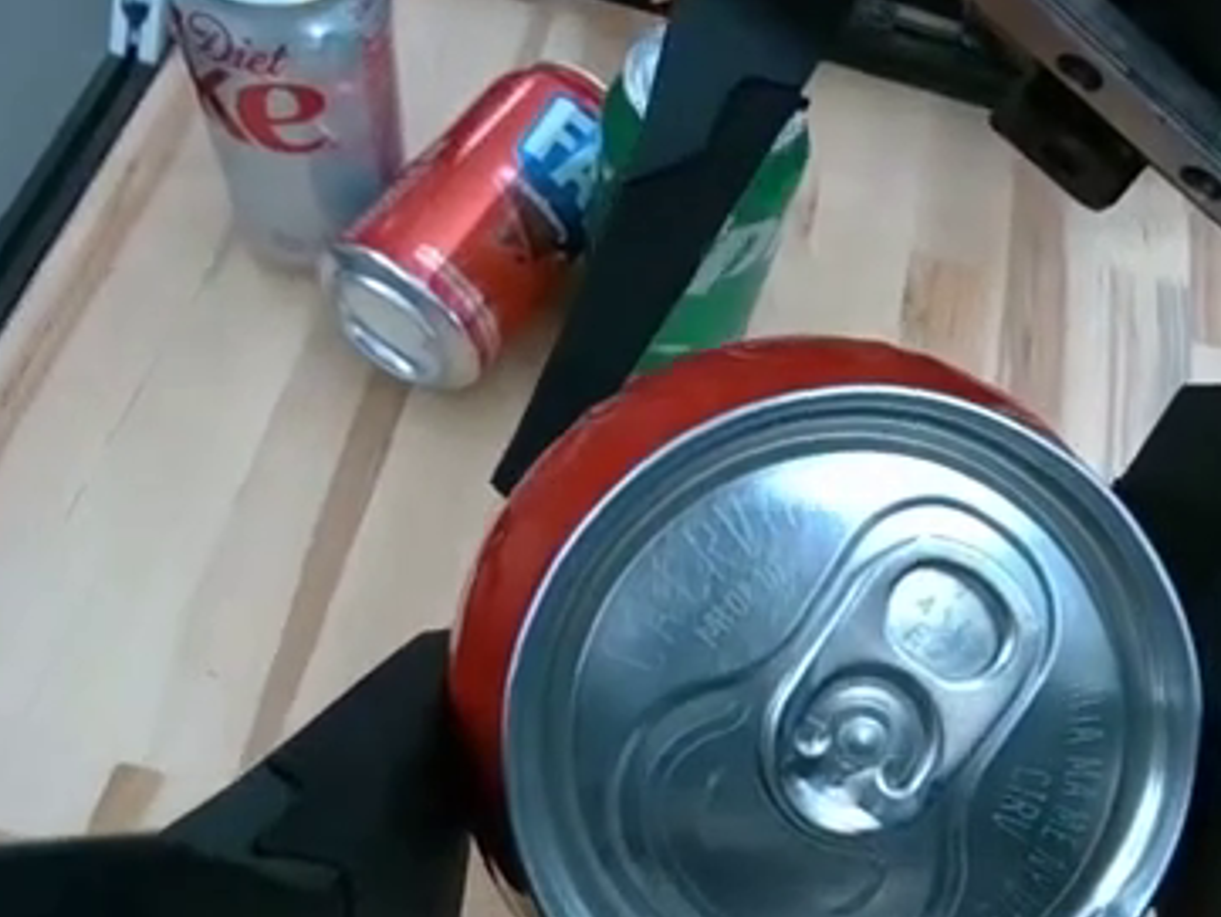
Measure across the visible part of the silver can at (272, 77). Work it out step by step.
Physical size ≈ 5.9 cm
Endpoints: (193, 84), (392, 67)
Size in the image = sqrt((392 - 193)^2 + (84 - 67)^2) = 200 px
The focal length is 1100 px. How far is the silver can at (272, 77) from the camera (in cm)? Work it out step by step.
Distance from the camera = focal length * physical size / size in the image = 1100 * 5.9 / 200 = 32.5 cm
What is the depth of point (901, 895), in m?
0.09
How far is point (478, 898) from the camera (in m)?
0.33
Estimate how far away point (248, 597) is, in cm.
35.6
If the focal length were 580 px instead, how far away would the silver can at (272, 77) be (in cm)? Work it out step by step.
Distance from the camera = focal length * physical size / size in the image = 580 * 5.9 / 200 = 17.1 cm
